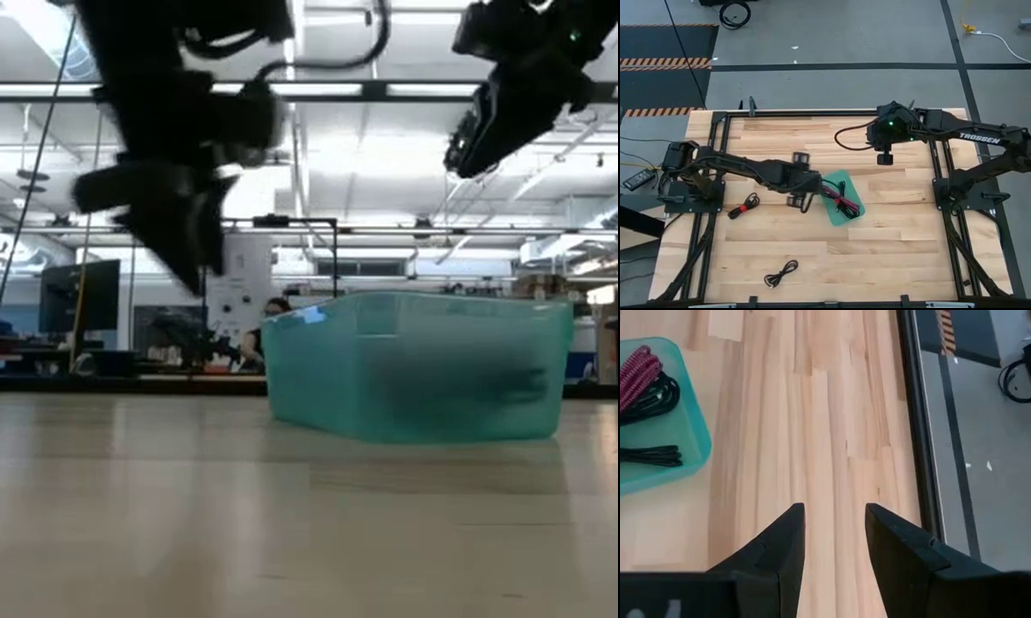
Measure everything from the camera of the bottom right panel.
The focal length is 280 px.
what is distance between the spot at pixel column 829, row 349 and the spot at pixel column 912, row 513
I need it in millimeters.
260 mm

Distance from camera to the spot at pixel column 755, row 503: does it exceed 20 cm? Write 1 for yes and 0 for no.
1

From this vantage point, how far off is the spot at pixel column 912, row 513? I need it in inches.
15.2 in

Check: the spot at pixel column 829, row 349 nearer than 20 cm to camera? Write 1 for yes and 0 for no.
0

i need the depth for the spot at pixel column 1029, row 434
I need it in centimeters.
191.6 cm

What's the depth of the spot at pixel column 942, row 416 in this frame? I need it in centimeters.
165.2 cm

